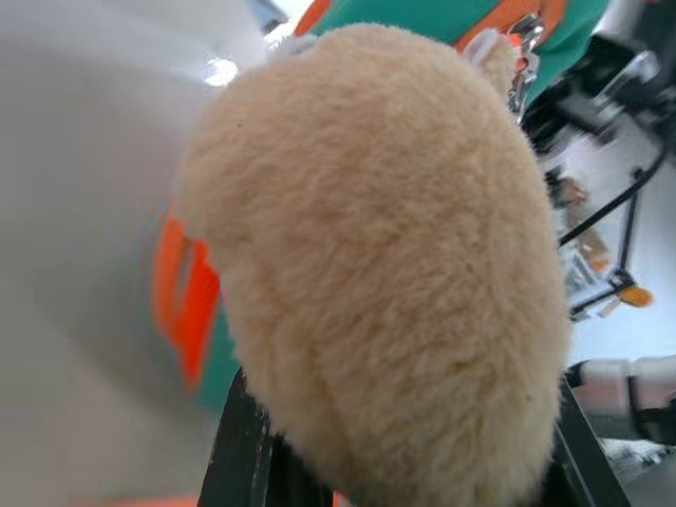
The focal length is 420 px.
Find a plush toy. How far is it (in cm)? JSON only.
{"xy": [392, 264], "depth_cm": 5.6}
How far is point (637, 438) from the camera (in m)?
0.33
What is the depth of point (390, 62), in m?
0.06
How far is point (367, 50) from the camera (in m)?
0.06
